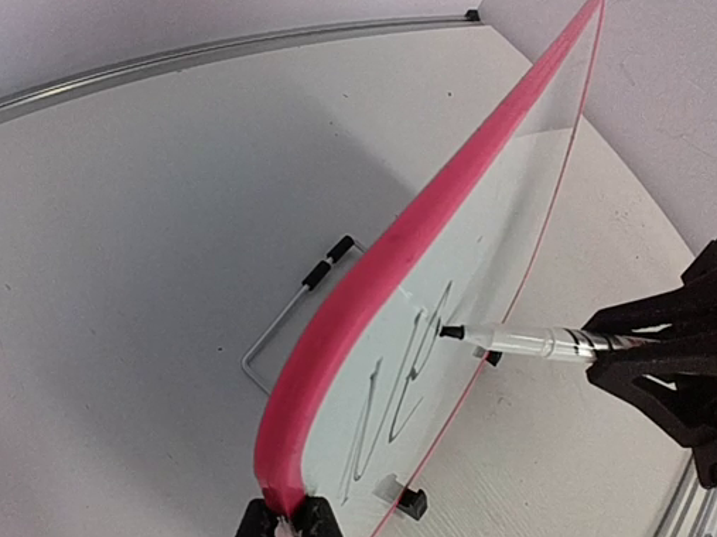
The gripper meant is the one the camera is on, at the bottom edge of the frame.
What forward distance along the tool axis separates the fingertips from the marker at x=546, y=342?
46mm

